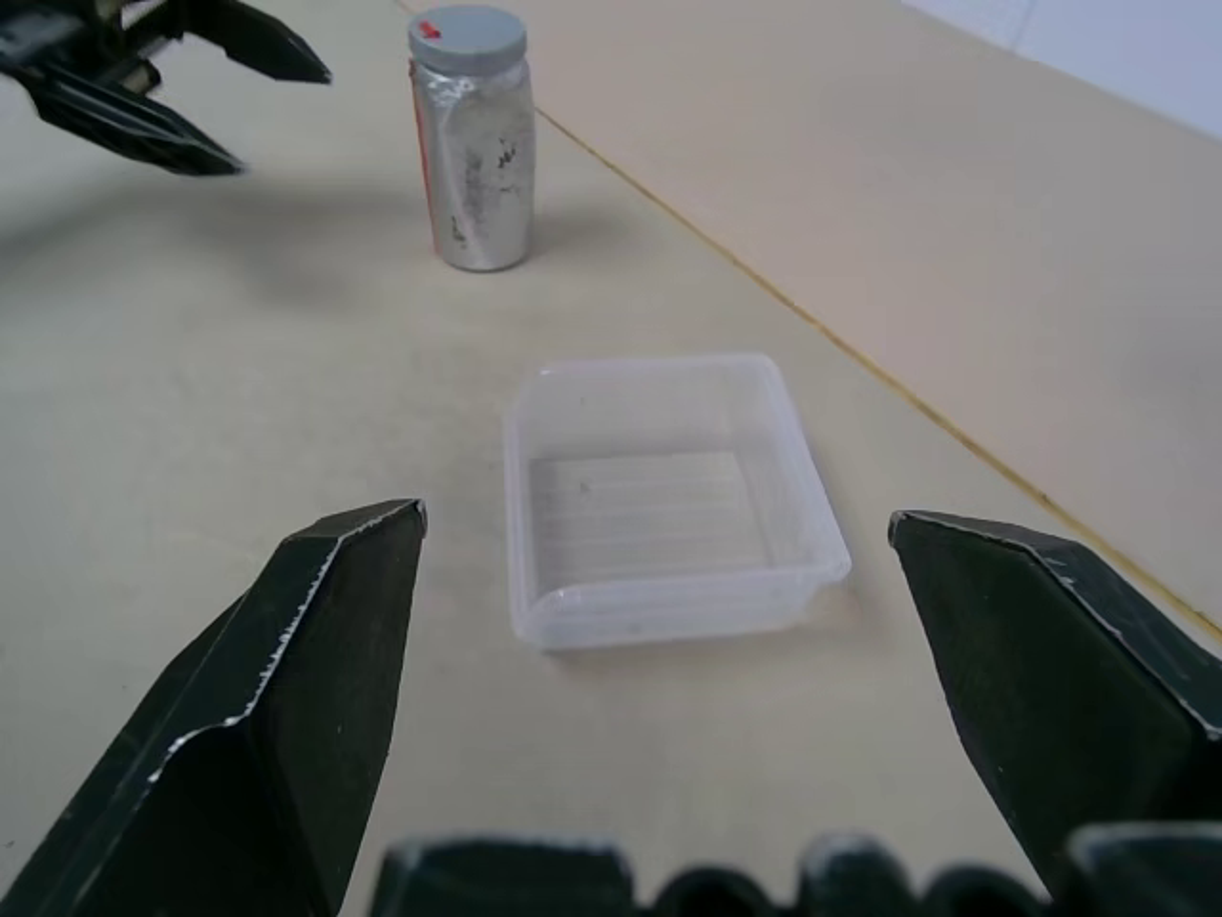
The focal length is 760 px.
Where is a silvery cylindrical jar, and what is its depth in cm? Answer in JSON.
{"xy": [468, 48], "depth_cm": 30.8}
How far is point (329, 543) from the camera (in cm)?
7.5
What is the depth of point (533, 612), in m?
0.236
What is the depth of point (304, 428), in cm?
30.3
